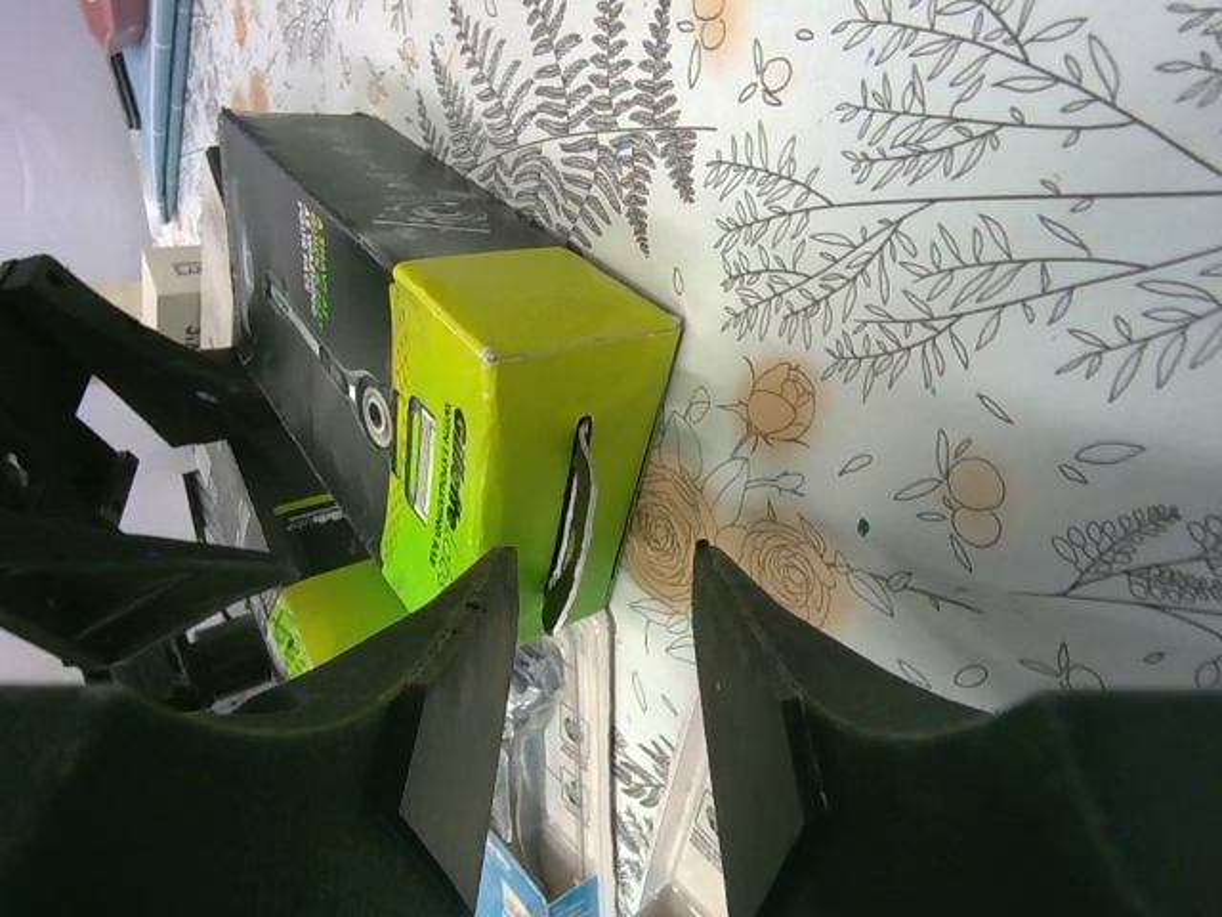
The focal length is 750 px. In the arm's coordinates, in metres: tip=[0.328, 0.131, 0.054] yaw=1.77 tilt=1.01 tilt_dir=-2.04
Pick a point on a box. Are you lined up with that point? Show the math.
Box: pixel (461, 373)
Going straight down, the gripper lands at: (751, 512)
Error right in the image ~ -0.034 m
Error up in the image ~ 0.034 m
Image right, in the arm's axes = (cos(yaw), sin(yaw)) = (cos(1.77), sin(1.77)) = (-0.198, 0.980)
Image up, in the arm's axes = (-sin(yaw), cos(yaw)) = (-0.980, -0.198)
Move = error right * image right + error up * image up = -0.034 * (-0.198, 0.980) + 0.034 * (-0.980, -0.198) = (-0.027, -0.040) m
New position = tip + move = (0.328, 0.131) + (-0.027, -0.040) = (0.301, 0.091) m
Length of the move = sqrt((-0.027)**2 + (-0.040)**2) = 0.048 m
Lined up (within 0.02 m)? 0.048 >= 0.02, so no
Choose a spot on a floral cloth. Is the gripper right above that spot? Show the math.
Floral cloth: pixel (923, 220)
Going straight down, the gripper lands at: (751, 512)
Error right in the image ~ 0.036 m
Error up in the image ~ 0.065 m
Image right, in the arm's axes = (cos(yaw), sin(yaw)) = (cos(1.77), sin(1.77)) = (-0.198, 0.980)
Image up, in the arm's axes = (-sin(yaw), cos(yaw)) = (-0.980, -0.198)
Move = error right * image right + error up * image up = 0.036 * (-0.198, 0.980) + 0.065 * (-0.980, -0.198) = (-0.071, 0.022) m
New position = tip + move = (0.328, 0.131) + (-0.071, 0.022) = (0.257, 0.153) m
Length of the move = sqrt((-0.071)**2 + 0.022**2) = 0.074 m
Lined up (within 0.02 m)? 0.074 >= 0.02, so no
